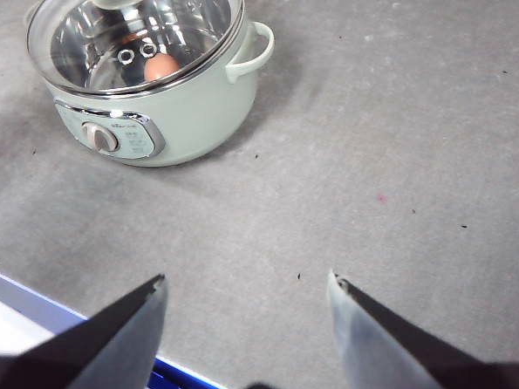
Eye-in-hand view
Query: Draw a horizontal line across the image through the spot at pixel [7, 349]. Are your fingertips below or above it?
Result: above
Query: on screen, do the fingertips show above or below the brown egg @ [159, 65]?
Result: below
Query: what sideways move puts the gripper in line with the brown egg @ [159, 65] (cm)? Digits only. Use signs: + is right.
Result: -11.7
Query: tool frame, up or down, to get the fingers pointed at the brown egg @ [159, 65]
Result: up
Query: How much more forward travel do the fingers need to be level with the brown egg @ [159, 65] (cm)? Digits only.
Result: 41.0
